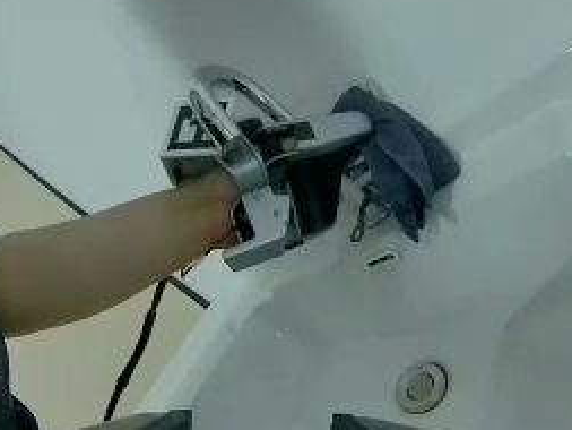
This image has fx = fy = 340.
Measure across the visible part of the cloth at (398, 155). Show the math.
Actual size: about 12.7 cm
Endpoints: (391, 104), (410, 237)
Size in pixels = sqrt((410 - 391)^2 + (237 - 104)^2) = 134 px
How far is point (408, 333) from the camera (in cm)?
41.8
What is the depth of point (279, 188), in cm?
30.2
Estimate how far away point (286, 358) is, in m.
0.565
